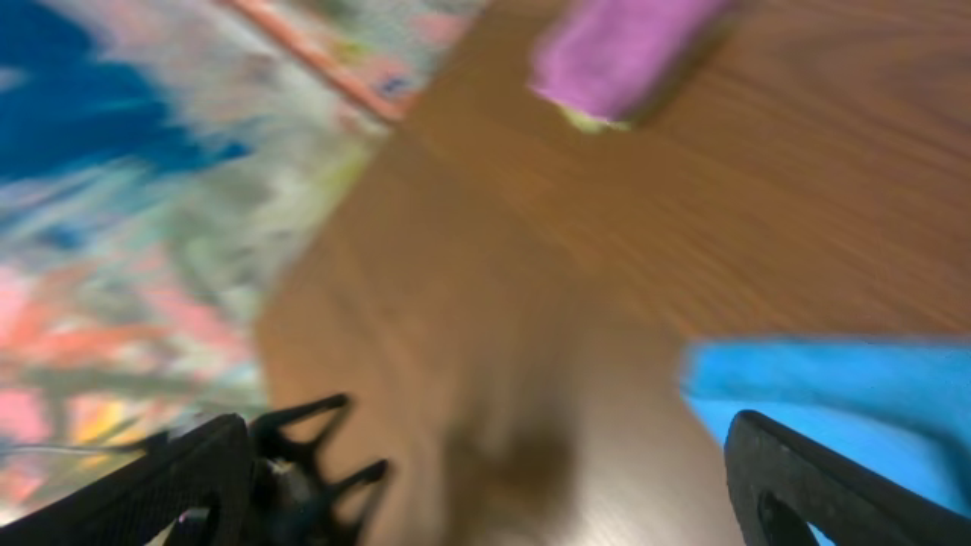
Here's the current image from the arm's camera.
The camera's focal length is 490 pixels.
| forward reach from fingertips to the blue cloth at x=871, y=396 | 6.4 inches. |
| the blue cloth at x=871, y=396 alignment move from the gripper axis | 9.1 inches right, then 4.6 inches down. |
